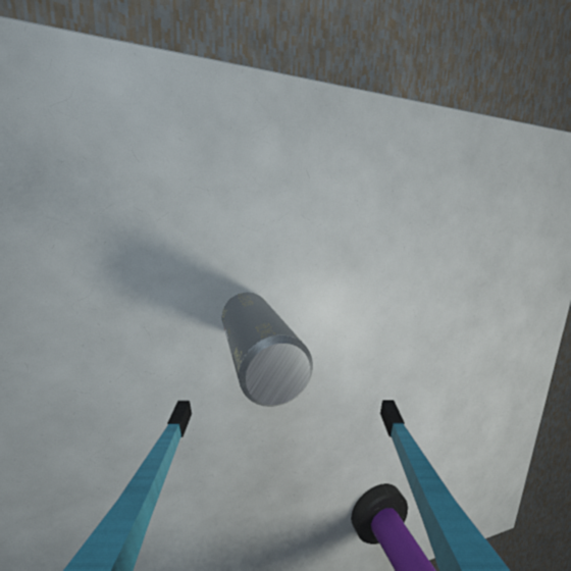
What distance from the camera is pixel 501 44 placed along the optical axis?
50.96 inches

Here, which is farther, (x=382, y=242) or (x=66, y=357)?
(x=382, y=242)

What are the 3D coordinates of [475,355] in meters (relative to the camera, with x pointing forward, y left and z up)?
(0.441, -0.293, -0.108)

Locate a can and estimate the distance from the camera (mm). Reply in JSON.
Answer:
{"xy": [265, 352], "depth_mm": 186}

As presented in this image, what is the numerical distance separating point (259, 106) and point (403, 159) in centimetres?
17.5

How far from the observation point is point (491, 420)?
1.594 feet

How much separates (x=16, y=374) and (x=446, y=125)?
1.720ft

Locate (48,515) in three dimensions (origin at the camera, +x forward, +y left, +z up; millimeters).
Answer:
(299, 248, -240)

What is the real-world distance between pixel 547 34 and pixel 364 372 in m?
1.986

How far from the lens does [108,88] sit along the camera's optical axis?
24.0 centimetres

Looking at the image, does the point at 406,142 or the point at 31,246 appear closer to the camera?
the point at 31,246

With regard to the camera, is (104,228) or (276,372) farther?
(104,228)

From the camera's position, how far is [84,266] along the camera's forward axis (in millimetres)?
262

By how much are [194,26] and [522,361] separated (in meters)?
1.291

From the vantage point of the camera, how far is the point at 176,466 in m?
0.331

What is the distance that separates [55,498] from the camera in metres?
0.297

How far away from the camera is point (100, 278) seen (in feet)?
0.878

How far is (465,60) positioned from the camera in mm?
1259
